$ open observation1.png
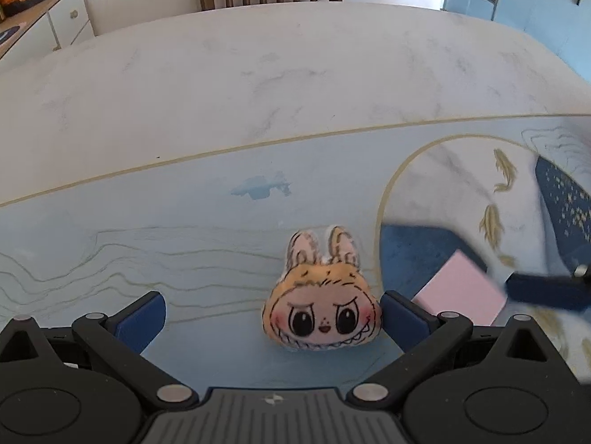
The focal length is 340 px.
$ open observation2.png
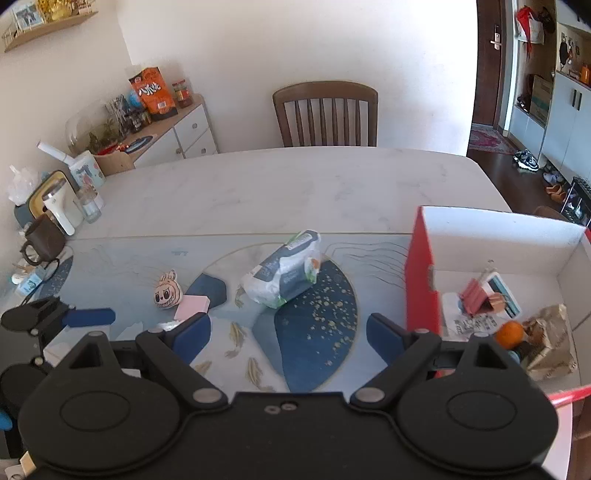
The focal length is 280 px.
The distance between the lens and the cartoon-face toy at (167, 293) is 35.5 centimeters.
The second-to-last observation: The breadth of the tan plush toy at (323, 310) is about 4.0 centimeters.
